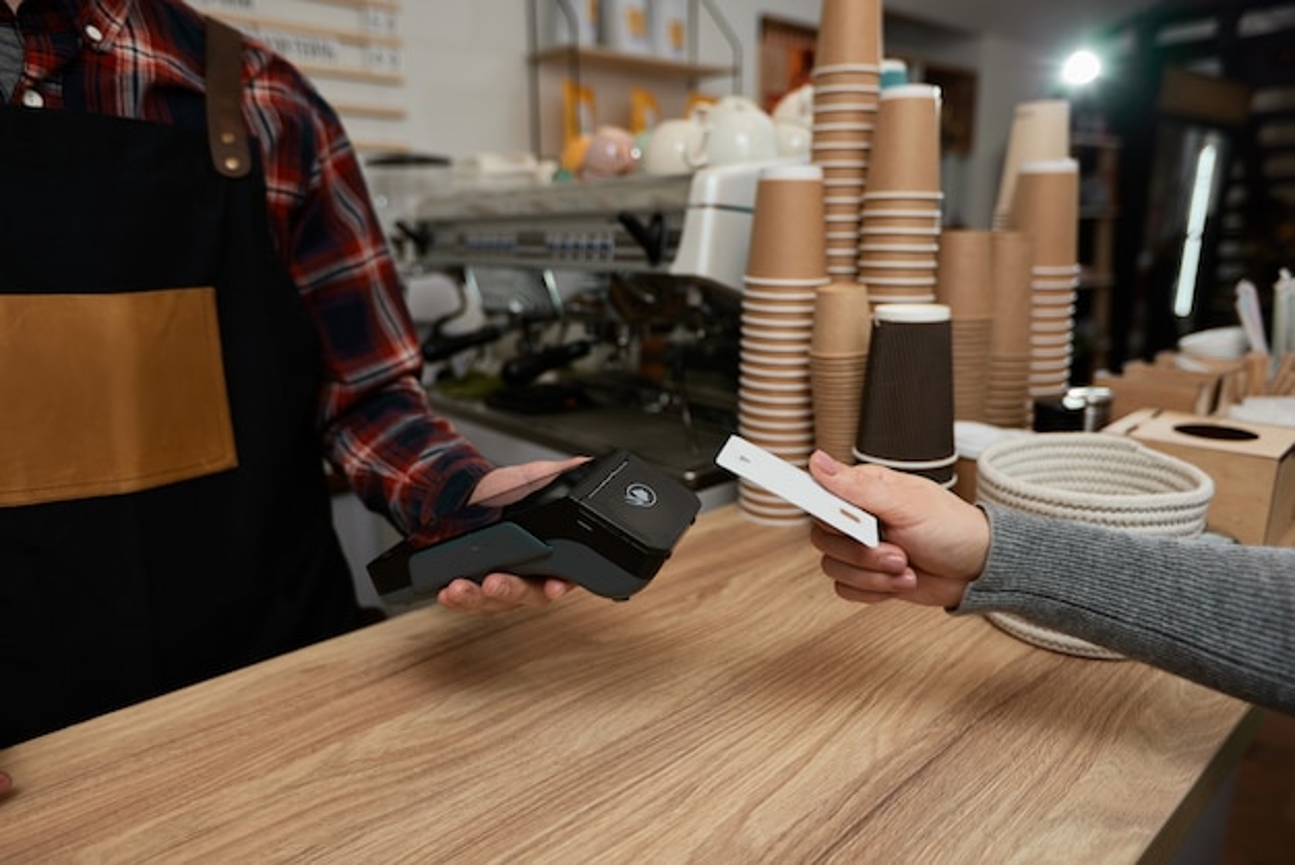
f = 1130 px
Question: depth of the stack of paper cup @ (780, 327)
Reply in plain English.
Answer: The camera is separated from the stack of paper cup @ (780, 327) by 91.1 centimetres.

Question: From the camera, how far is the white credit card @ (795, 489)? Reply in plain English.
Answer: The white credit card @ (795, 489) sits 60.0 centimetres from the camera.

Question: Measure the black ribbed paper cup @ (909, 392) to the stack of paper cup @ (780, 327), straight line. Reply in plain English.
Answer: The real-world distance between the black ribbed paper cup @ (909, 392) and the stack of paper cup @ (780, 327) is approximately 13.4 centimetres.

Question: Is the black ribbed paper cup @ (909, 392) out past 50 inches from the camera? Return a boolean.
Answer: false

